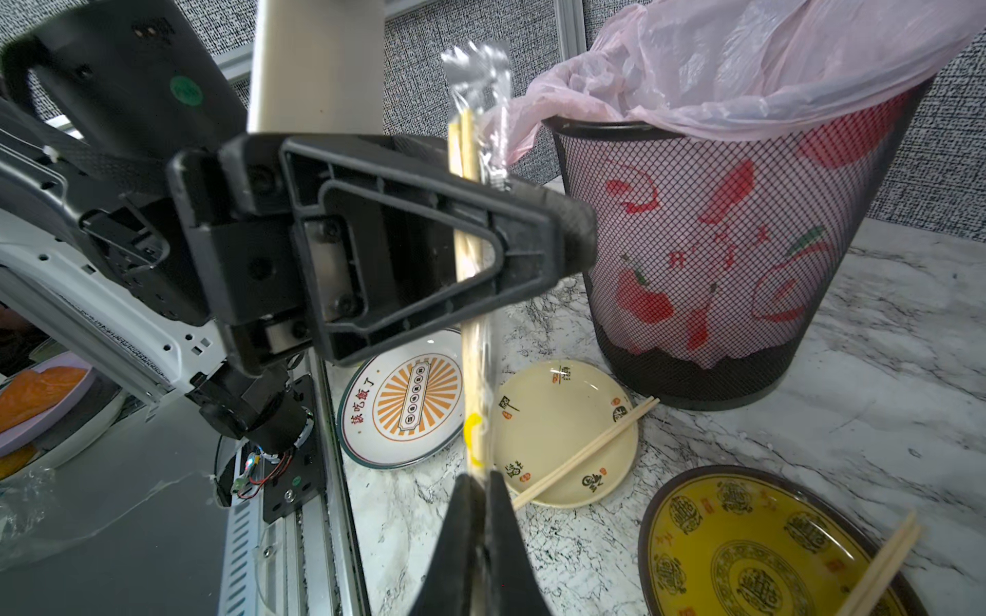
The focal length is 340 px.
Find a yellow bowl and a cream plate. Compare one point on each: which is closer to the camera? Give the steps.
Yellow bowl: at (747, 560), depth ≈ 24.9 cm
Cream plate: at (566, 427), depth ≈ 36.8 cm
Comparison: 24.9 < 36.8
Closer: yellow bowl
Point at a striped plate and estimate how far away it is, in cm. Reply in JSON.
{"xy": [405, 405], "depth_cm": 45.2}
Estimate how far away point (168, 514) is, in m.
0.444
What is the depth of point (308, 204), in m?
0.101
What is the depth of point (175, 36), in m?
0.135
